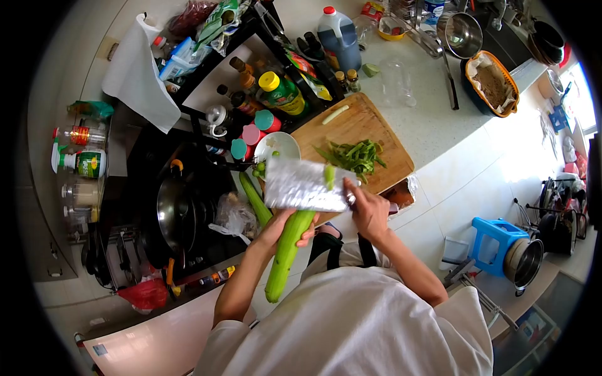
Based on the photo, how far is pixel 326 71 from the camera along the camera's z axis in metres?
0.488

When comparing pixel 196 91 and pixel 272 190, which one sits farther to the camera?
pixel 196 91

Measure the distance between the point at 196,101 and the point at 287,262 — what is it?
2.049ft

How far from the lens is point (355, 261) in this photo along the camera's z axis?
42.4 cm

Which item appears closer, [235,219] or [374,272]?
[374,272]

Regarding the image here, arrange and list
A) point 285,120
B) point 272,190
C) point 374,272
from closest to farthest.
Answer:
point 272,190
point 374,272
point 285,120

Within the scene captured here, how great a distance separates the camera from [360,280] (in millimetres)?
357

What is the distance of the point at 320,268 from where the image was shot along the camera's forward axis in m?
0.456

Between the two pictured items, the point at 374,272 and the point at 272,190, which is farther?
the point at 374,272

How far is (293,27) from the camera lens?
512mm

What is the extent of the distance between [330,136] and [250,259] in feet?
1.447

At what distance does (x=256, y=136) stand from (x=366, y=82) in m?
0.443

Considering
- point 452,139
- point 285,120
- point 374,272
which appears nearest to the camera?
point 374,272

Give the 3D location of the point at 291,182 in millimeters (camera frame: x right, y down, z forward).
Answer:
(-30, 0, 343)

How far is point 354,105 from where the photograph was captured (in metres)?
0.590

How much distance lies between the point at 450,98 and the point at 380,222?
52.6 cm

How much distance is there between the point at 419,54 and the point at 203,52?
0.727m

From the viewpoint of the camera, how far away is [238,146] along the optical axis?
26.68 inches

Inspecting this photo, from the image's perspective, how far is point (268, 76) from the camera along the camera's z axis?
450 mm

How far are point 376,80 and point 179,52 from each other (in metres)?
0.600

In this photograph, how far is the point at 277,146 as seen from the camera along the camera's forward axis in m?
0.669

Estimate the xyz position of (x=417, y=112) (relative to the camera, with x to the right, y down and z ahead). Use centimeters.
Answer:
(37.3, -23.8, 55.1)

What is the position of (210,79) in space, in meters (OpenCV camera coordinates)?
(-0.345, -0.360, 0.541)
